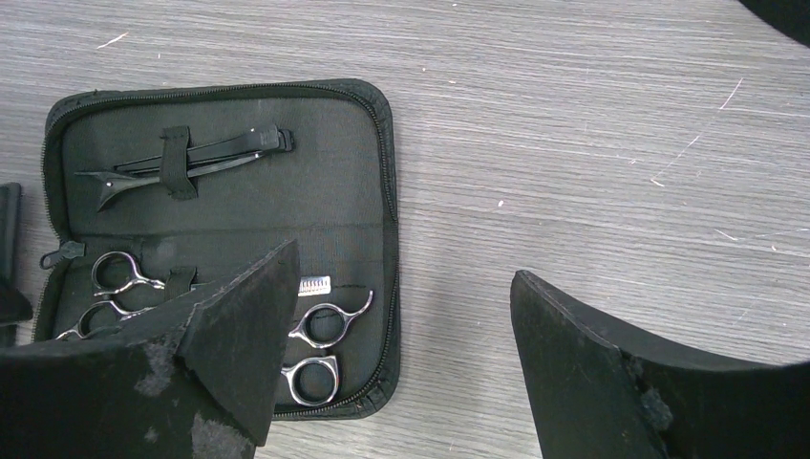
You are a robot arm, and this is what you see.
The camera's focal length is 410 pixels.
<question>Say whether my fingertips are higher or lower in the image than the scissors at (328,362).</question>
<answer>Higher.</answer>
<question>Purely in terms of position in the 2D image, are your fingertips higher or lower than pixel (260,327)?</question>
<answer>Higher.</answer>
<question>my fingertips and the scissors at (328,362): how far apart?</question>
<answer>Roughly 9.9 cm.</answer>
